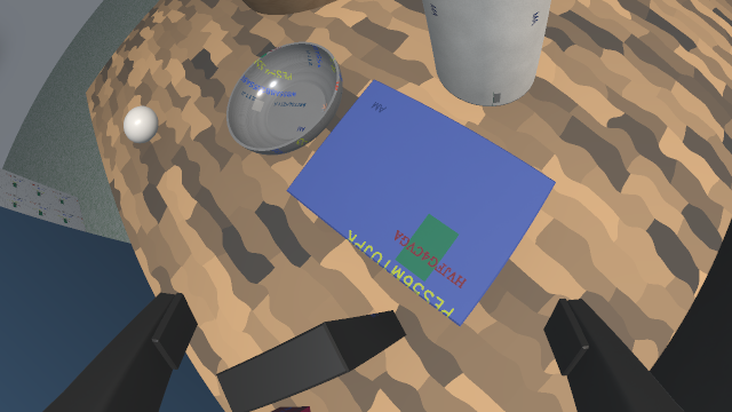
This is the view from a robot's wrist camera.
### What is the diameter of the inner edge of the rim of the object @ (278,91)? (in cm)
~9.1 cm

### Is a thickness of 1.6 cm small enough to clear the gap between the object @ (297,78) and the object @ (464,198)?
Yep

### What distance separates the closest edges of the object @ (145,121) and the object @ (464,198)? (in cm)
~22.1 cm

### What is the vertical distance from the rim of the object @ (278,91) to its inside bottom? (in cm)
~2.7 cm

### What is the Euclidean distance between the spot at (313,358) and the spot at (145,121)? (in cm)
~30.6 cm

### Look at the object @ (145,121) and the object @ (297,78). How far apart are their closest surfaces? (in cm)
~11.9 cm

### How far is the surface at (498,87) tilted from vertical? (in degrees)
~0°

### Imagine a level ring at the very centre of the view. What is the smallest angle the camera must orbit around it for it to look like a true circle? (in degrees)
~22°

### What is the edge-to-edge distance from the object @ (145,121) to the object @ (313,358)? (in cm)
~26.9 cm

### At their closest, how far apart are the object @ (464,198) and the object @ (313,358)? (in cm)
~2.1 cm

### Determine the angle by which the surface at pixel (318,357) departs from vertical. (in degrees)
~90°

